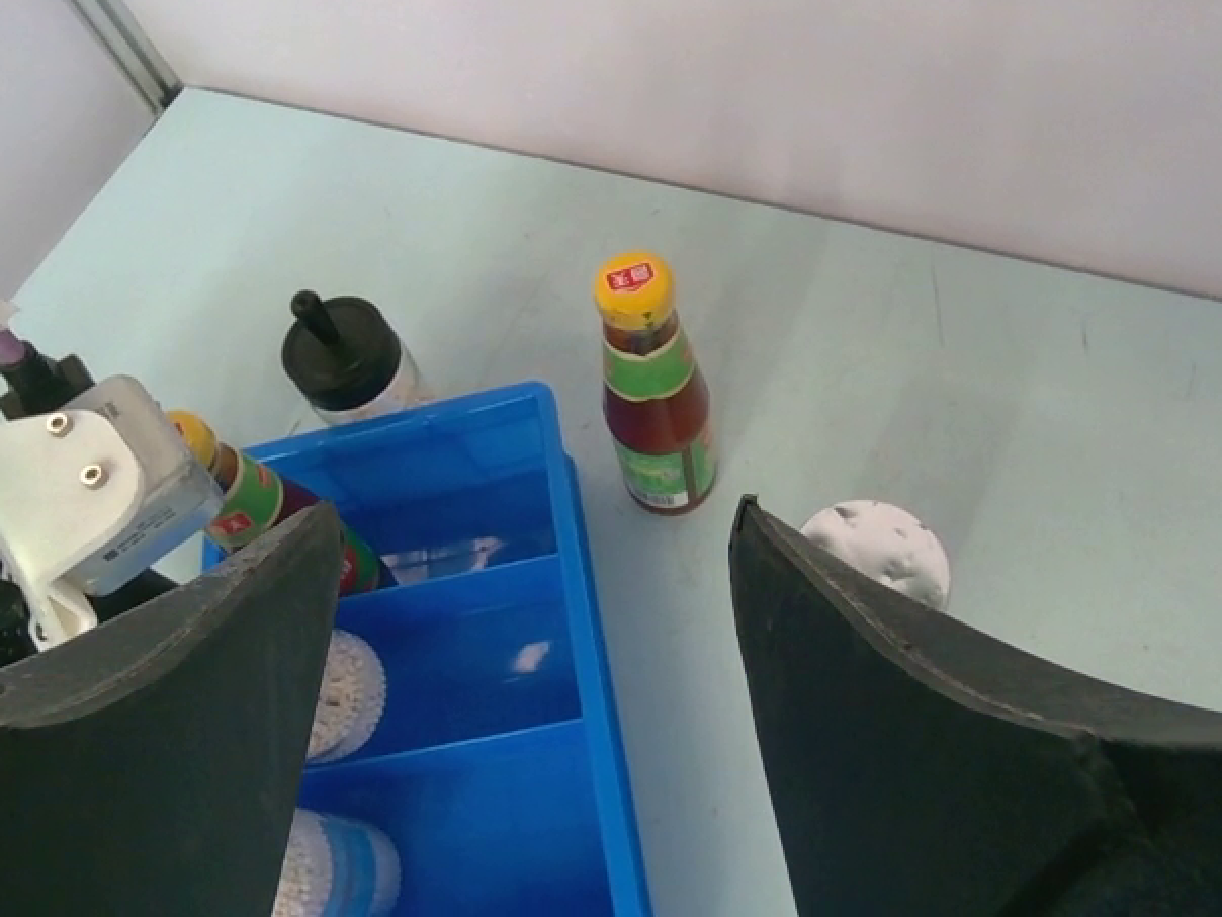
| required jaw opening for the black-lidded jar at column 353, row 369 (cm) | 5.9 |
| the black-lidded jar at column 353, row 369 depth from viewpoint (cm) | 46.9 |
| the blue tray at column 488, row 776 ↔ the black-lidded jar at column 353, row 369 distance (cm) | 22.5 |
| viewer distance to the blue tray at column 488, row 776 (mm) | 451 |
